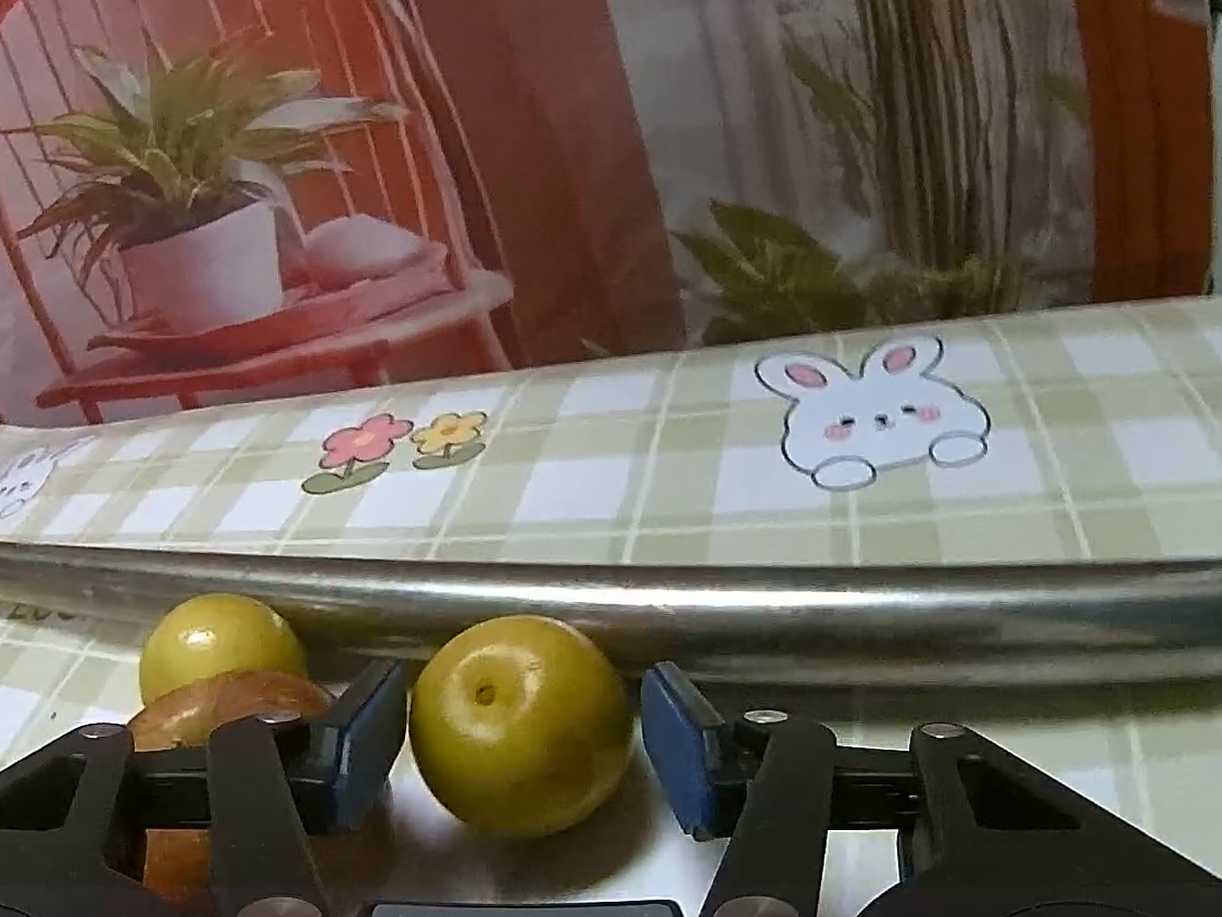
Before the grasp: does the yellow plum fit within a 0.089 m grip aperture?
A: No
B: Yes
B: Yes
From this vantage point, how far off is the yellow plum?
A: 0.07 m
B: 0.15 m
B: 0.15 m
